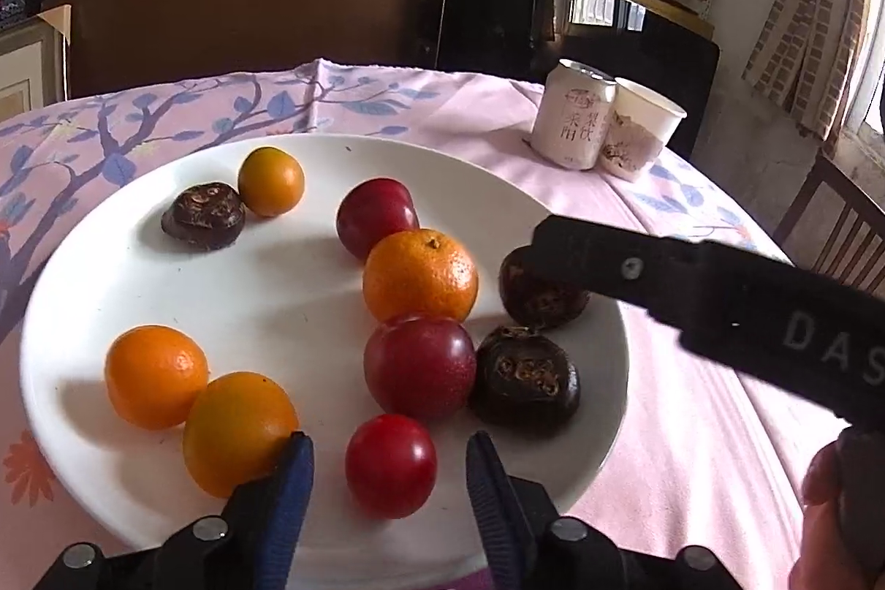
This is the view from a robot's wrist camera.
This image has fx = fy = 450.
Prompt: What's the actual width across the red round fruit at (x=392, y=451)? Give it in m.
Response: 0.026

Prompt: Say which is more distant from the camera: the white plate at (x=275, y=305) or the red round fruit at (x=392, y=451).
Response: white plate

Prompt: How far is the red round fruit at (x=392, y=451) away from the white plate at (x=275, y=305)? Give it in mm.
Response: 103

